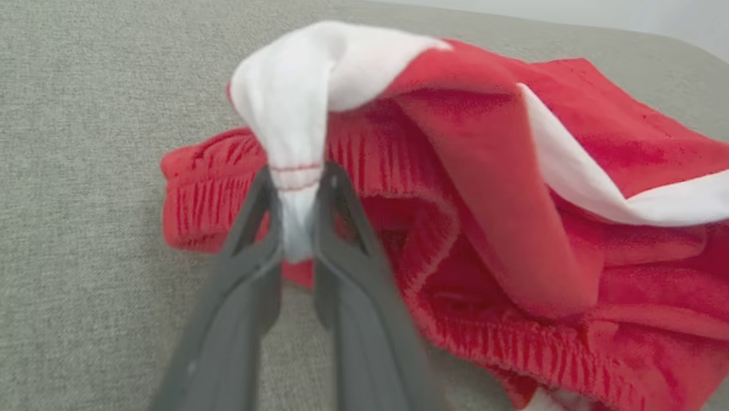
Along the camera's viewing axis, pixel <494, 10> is 64.8cm out.
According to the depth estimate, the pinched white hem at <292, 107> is 8.2cm from the camera.
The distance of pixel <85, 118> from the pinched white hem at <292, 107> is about 13.5cm.
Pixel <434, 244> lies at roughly 13.3cm from the camera.
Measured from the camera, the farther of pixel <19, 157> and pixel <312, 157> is pixel <19, 157>.
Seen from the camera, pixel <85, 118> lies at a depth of 17.9cm.
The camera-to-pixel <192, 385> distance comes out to 6.1cm.
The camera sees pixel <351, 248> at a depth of 8.1cm.
